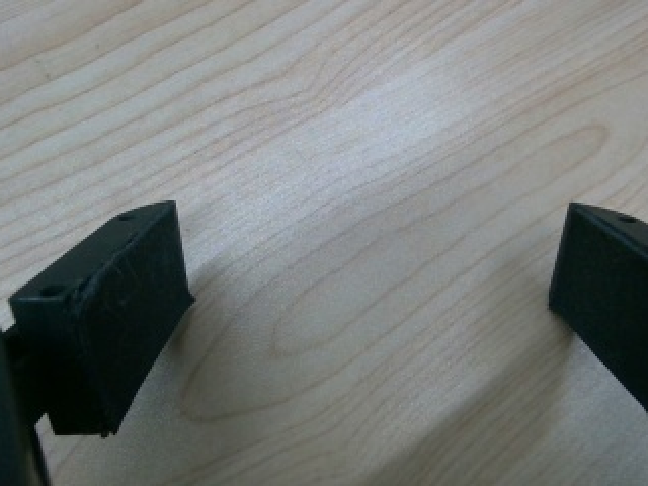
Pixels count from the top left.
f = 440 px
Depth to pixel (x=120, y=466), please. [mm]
About 89 millimeters
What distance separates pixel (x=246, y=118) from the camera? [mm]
About 120 millimeters
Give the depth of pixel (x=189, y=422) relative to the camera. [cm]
About 9.2 centimeters
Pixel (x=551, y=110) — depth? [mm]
About 119 millimeters
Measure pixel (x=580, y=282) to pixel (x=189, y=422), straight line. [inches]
About 3.2 inches
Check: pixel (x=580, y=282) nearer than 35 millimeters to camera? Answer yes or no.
No
